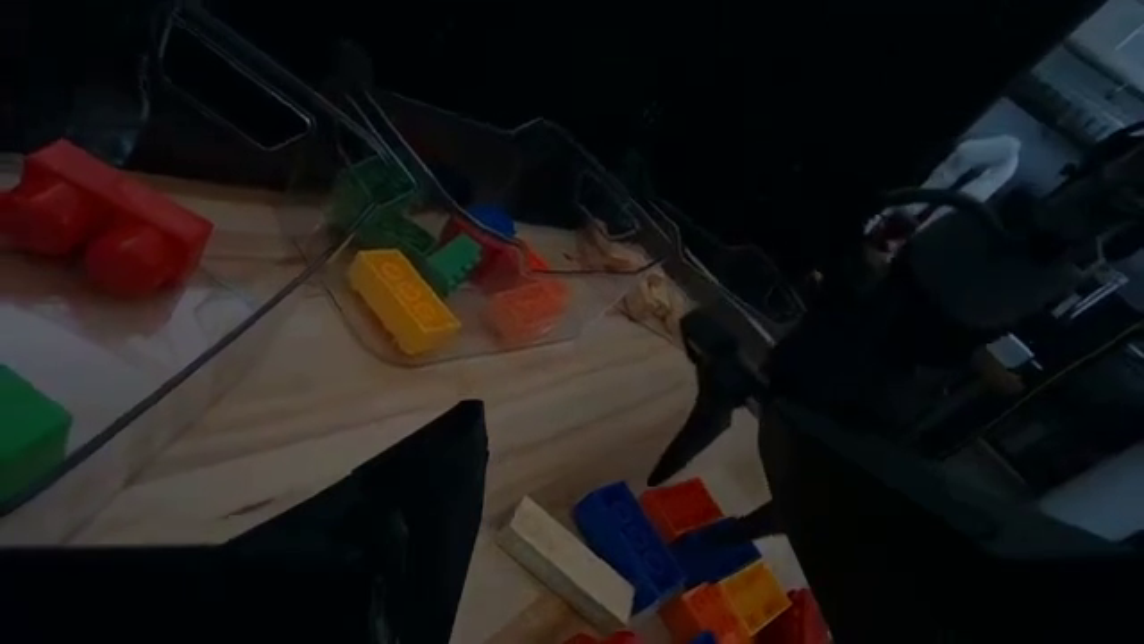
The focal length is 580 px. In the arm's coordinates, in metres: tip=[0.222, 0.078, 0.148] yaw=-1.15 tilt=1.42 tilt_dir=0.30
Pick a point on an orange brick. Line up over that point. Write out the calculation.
Orange brick: at (681, 508)
Going straight down, the gripper lands: below the image
Offset right in the image ≈ 0.180 m
Offset up in the image ≈ 0.172 m
Image right, in the arm's axes = (cos(yaw), sin(yaw)) = (cos(-1.15), sin(-1.15)) = (0.408, -0.913)
Image up, in the arm's axes = (-sin(yaw), cos(yaw)) = (0.913, 0.408)
Move = offset right × image right + offset up × image up = 0.180 × (0.408, -0.913) + 0.172 × (0.913, 0.408) = (0.230, -0.094) m
New position = tip + move = (0.222, 0.078) + (0.230, -0.094) = (0.452, -0.016) m
Length of the move = √(0.230² + (-0.094)²) = 0.248 m
Lined up already (within 0.02 m)? 0.248 ≥ 0.02, so no
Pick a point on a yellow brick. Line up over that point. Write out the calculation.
Yellow brick: at (419, 321)
Going straight down, the gripper lands: below the image
Offset right in the image ≈ -0.018 m
Offset up in the image ≈ 0.205 m
Image right, in the arm's axes = (cos(yaw), sin(yaw)) = (cos(-1.15), sin(-1.15)) = (0.408, -0.913)
Image up, in the arm's axes = (-sin(yaw), cos(yaw)) = (0.913, 0.408)
Move = offset right × image right + offset up × image up = -0.018 × (0.408, -0.913) + 0.205 × (0.913, 0.408) = (0.180, 0.100) m
New position = tip + move = (0.222, 0.078) + (0.180, 0.100) = (0.402, 0.178) m
Length of the move = √(0.180² + 0.100²) = 0.206 m
Lined up already (within 0.02 m)? 0.206 ≥ 0.02, so no
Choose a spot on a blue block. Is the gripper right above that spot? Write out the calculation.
Blue block: at (617, 530)
Going straight down, the gripper lands: below the image
Offset right in the image ≈ 0.132 m
Offset up in the image ≈ 0.138 m
Image right, in the arm's axes = (cos(yaw), sin(yaw)) = (cos(-1.15), sin(-1.15)) = (0.408, -0.913)
Image up, in the arm's axes = (-sin(yaw), cos(yaw)) = (0.913, 0.408)
Move = offset right × image right + offset up × image up = 0.132 × (0.408, -0.913) + 0.138 × (0.913, 0.408) = (0.180, -0.064) m
New position = tip + move = (0.222, 0.078) + (0.180, -0.064) = (0.402, 0.014) m
Length of the move = √(0.180² + (-0.064)²) = 0.191 m
Lined up (within 0.02 m)? 0.191 ≥ 0.02, so no
